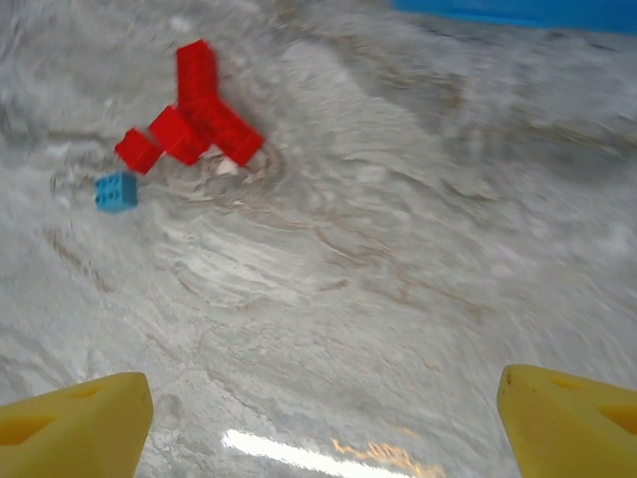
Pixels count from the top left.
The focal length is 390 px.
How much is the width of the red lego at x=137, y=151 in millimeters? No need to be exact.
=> 36
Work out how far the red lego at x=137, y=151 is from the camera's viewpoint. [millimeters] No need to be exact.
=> 366
